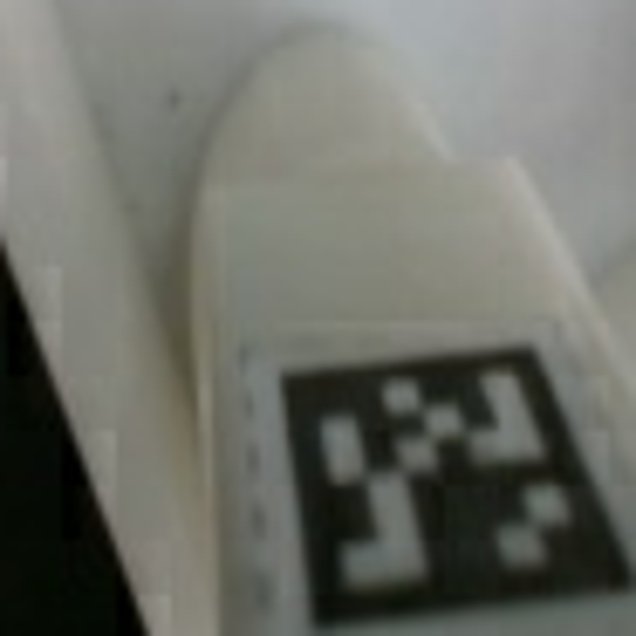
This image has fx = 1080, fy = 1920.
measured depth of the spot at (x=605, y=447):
7.4 cm.
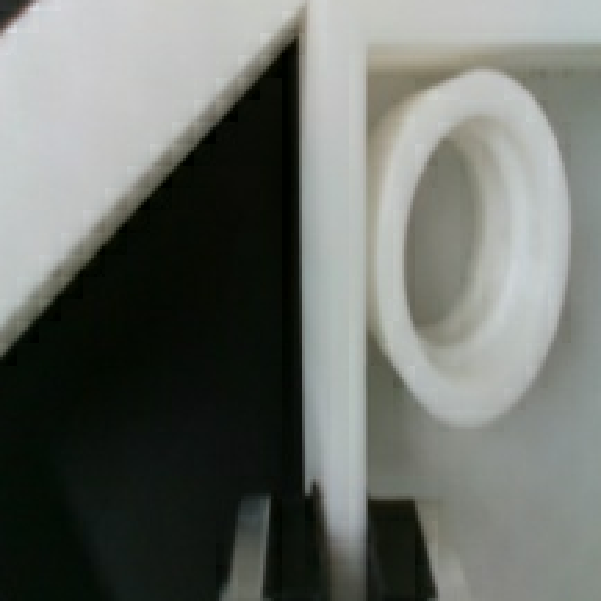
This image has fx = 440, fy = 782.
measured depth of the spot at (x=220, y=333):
10.7 cm.
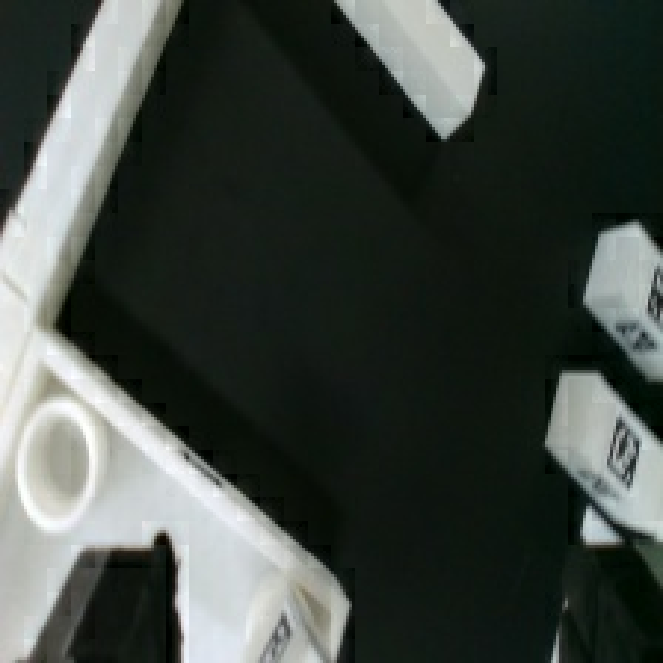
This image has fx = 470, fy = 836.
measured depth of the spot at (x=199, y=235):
25.3 cm.
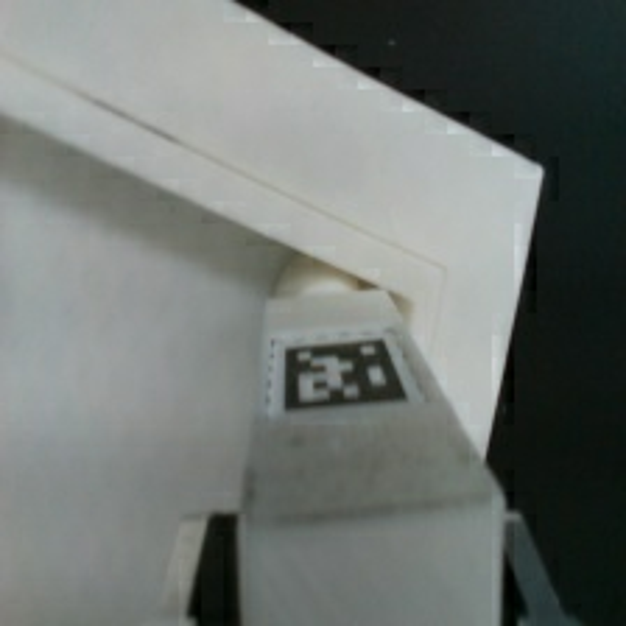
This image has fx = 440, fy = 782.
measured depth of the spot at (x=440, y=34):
13.7 cm.
